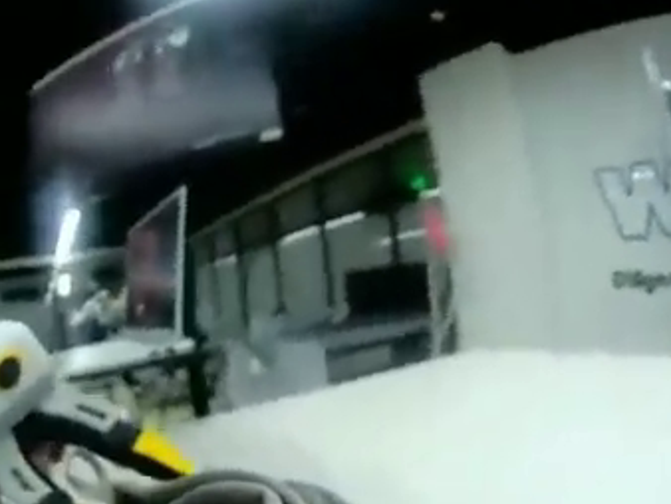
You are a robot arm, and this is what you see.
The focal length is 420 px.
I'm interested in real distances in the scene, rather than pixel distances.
Going straight from pixel (x=342, y=241) to pixel (x=74, y=258) covers 313 centimetres.
The distance from pixel (x=507, y=288) to pixel (x=407, y=330) is 75 centimetres.
The difference in camera distance, pixel (x=342, y=241) minus pixel (x=296, y=330), is 205 centimetres.
Measured from the camera, the closer of pixel (x=507, y=288) and pixel (x=602, y=219) is pixel (x=602, y=219).
The depth of pixel (x=407, y=330) is 278 centimetres.
